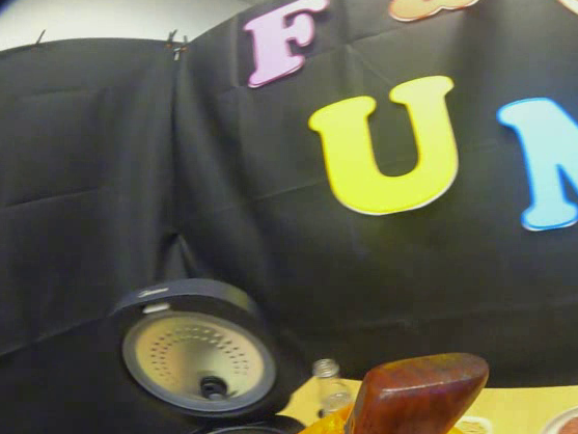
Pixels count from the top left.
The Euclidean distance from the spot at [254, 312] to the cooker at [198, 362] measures 14 centimeters.
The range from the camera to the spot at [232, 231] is 99 centimeters.
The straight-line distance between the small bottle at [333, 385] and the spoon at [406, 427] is 52 centimeters.
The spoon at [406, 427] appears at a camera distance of 6 centimeters.
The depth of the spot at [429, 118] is 64 centimeters.
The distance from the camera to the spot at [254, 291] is 96 centimeters.
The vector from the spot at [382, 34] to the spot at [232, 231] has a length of 74 centimeters.
